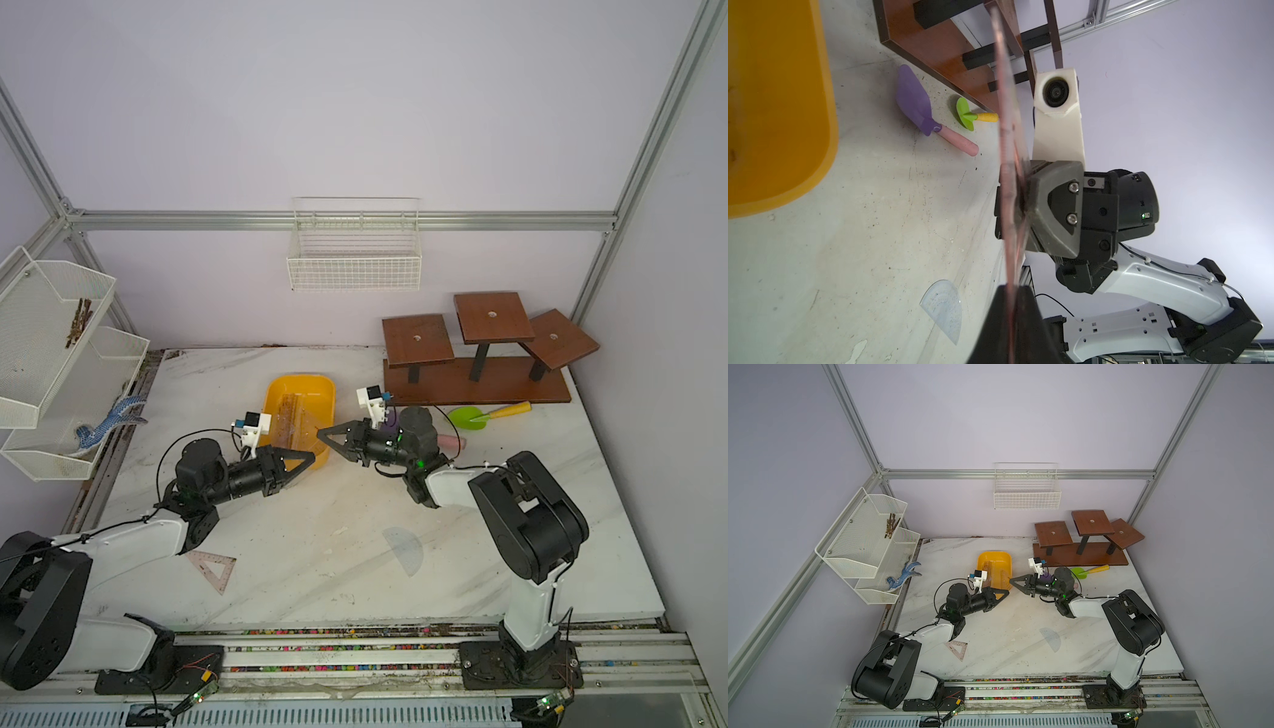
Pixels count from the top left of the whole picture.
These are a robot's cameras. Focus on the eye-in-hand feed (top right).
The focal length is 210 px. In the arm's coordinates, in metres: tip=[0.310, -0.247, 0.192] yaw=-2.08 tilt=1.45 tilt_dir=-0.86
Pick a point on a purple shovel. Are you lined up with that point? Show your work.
Purple shovel: at (915, 101)
Where the gripper would land if it went straight down: (768, 322)
Offset right in the picture ≈ -0.005 m, ignoring height (the point only appears right of the landing spot because of the viewpoint)
Offset up in the picture ≈ 0.259 m
Picture right, in the arm's axes = (cos(yaw), sin(yaw)) = (cos(-2.08), sin(-2.08)) = (-0.487, -0.873)
Picture up, in the arm's axes = (-sin(yaw), cos(yaw)) = (0.873, -0.487)
Move = offset right * picture right + offset up * picture up = -0.005 * (-0.487, -0.873) + 0.259 * (0.873, -0.487) = (0.229, -0.122) m
New position = tip + move = (0.310, -0.247) + (0.229, -0.122) = (0.539, -0.369) m
Distance to move = sqrt(0.229^2 + (-0.122)^2) = 0.259 m
Lined up (within 0.02 m)? 0.259 >= 0.02, so no
